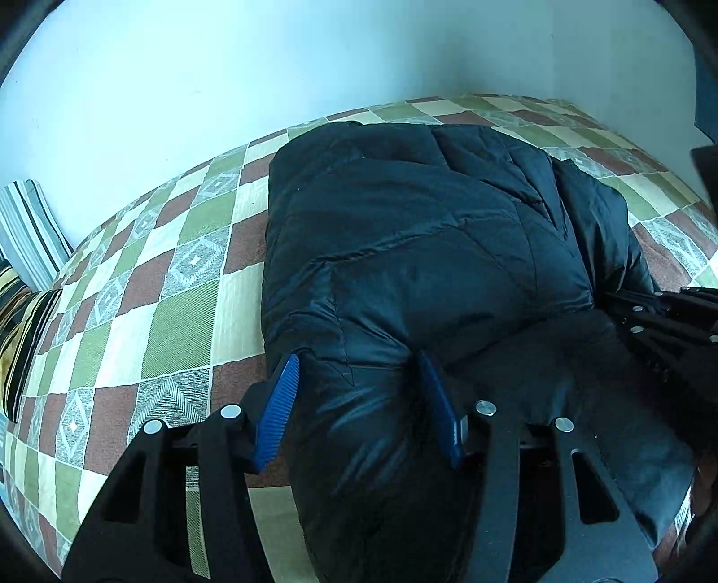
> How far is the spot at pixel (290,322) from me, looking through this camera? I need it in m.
Depth: 0.126 m.
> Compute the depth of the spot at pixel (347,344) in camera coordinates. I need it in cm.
About 11.5 cm from the camera.
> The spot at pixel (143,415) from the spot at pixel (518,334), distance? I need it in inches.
Looks like 11.3 in.
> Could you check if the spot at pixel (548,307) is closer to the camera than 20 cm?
Yes.
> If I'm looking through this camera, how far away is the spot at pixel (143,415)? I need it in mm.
Depth: 171 mm.
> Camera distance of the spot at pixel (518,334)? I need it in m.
Looks like 0.111 m.
